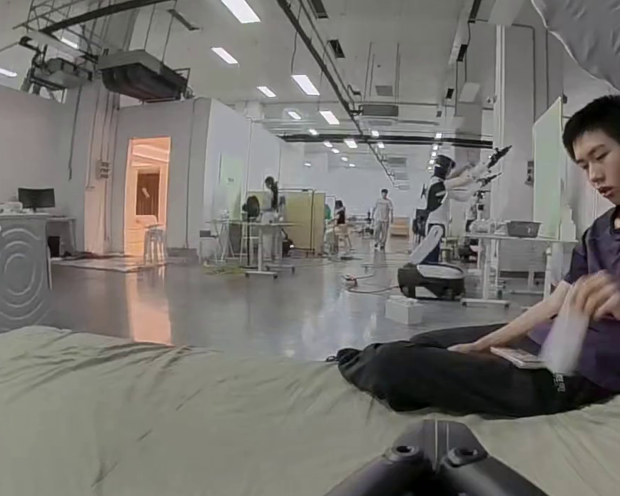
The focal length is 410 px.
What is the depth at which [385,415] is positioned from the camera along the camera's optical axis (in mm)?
720

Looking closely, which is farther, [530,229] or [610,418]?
[530,229]

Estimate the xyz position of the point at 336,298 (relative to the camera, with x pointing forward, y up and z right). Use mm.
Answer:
(4334, -539, 273)

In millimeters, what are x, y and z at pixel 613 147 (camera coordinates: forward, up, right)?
(695, 234, 650)

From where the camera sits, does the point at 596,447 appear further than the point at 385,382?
No

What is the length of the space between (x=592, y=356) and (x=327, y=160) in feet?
20.62

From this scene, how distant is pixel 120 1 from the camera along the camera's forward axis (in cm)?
502.6

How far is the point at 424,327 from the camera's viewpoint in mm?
3077

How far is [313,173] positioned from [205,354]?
586.9cm

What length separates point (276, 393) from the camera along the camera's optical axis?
84.7 centimetres

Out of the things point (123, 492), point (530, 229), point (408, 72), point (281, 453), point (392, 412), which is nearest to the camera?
point (123, 492)

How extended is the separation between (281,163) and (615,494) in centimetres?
678.2

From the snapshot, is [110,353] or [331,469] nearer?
[331,469]

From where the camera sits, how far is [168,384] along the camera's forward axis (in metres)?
0.88

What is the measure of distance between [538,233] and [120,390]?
383.1cm

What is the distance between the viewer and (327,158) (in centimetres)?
670.6

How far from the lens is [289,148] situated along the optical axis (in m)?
6.82

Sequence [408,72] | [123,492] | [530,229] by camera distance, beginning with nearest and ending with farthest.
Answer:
[123,492], [530,229], [408,72]

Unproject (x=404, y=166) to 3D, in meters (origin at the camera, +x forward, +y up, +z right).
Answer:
(6.361, 1.328, 1.487)

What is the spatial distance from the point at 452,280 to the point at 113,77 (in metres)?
6.40

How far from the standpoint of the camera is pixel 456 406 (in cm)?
69.6

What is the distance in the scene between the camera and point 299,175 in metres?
6.80

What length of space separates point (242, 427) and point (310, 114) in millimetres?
6801
